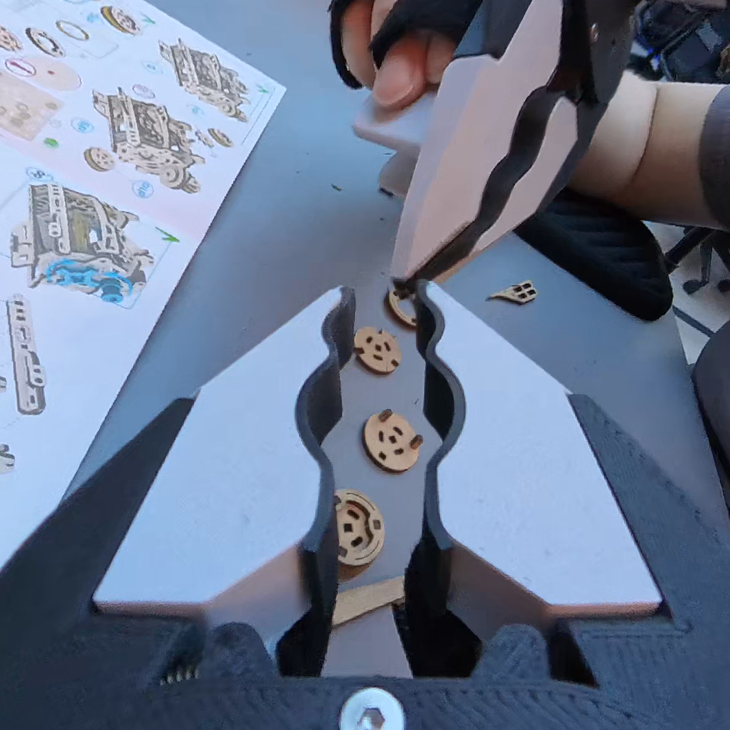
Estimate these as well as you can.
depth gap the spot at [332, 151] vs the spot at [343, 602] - 136 mm
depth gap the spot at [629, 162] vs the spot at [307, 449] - 309 mm
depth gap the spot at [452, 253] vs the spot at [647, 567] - 91 mm
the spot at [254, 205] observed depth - 261 mm
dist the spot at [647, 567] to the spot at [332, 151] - 297 mm
